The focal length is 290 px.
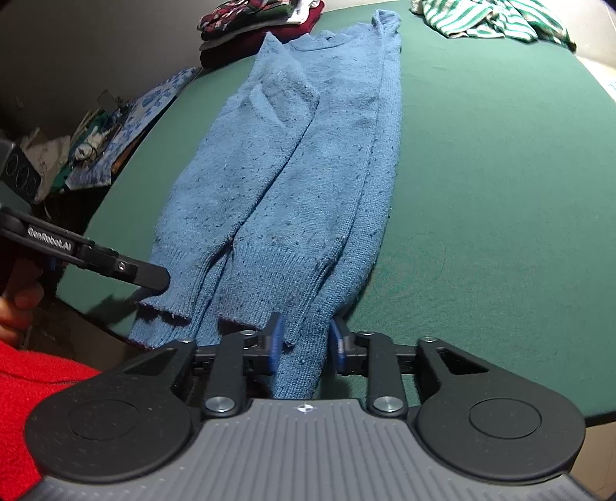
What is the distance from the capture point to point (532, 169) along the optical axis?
6.69 inches

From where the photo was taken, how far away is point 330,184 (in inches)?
8.16

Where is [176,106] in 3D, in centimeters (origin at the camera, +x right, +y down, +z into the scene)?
(-27.2, -30.0, 49.8)

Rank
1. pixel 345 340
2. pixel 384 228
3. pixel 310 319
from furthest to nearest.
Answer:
1. pixel 384 228
2. pixel 310 319
3. pixel 345 340

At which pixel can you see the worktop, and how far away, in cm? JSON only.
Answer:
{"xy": [481, 162], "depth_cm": 19.1}

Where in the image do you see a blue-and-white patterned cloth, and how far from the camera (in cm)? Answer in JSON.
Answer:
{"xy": [150, 112], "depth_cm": 61.1}

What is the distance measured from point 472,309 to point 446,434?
12.4cm

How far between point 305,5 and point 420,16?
0.794ft

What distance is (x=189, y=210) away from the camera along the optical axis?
24.1cm

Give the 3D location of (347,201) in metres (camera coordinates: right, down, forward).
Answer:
(0.027, -0.034, 0.192)

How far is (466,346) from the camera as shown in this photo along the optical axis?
0.448 feet

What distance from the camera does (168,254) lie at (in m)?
0.218

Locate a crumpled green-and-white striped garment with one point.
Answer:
(496, 19)

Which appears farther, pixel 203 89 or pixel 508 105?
pixel 203 89

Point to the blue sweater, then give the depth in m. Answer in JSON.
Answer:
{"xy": [308, 162], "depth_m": 0.229}

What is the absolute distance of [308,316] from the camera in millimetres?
161

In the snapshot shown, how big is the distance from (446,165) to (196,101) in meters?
0.474

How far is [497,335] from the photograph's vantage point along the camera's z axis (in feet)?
0.434

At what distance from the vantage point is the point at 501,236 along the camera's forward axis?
0.520ft

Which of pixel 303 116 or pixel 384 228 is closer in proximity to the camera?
pixel 384 228
